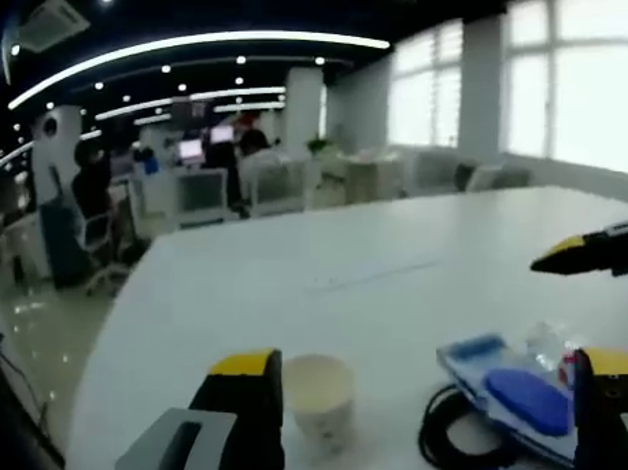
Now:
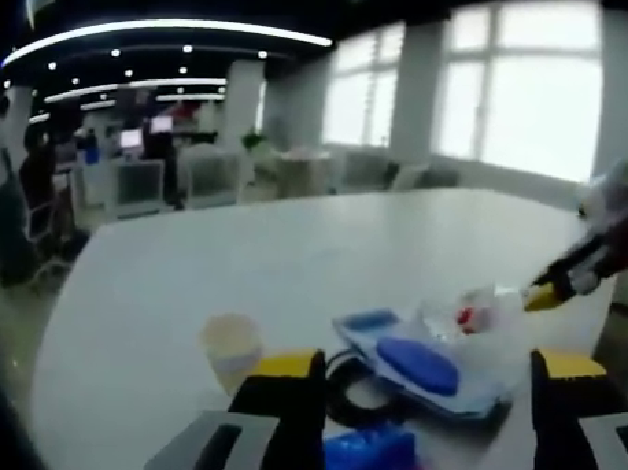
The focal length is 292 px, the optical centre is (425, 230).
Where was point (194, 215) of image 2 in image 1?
[256, 225]
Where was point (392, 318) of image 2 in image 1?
[498, 344]
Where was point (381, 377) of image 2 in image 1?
[494, 419]
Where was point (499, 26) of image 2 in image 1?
[558, 18]
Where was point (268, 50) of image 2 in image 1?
[324, 56]
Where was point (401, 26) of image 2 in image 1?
[458, 24]
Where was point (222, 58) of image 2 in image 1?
[278, 67]
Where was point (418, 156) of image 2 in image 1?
[489, 156]
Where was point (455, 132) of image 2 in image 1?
[524, 129]
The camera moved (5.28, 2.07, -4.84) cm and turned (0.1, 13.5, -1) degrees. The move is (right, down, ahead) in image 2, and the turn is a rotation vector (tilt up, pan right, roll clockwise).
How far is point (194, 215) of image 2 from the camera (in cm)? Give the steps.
In image 1: (256, 225)
Lens distortion: too large to triangulate
Depth by eye ≈ 78.0 cm
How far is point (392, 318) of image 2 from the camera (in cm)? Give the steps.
In image 1: (498, 344)
Lens distortion: too large to triangulate
Depth by eye ≈ 40.1 cm
